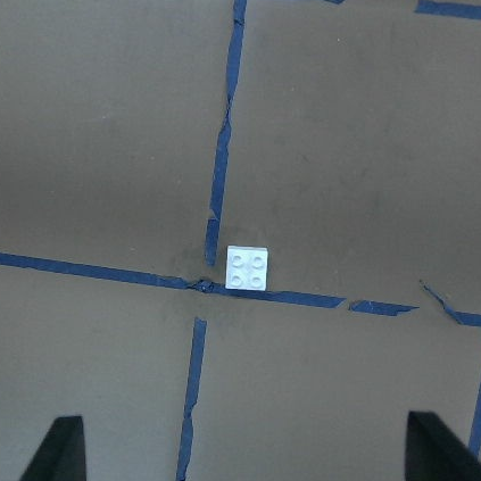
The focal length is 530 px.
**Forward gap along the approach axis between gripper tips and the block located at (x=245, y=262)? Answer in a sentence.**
Along the gripper's pointing direction, the block located at (x=245, y=262) lies ahead of the fingertips by 10.1 inches.

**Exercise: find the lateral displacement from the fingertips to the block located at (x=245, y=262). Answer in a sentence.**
The lateral move that lines the hand up with the block located at (x=245, y=262) is 0.8 inches to the right.

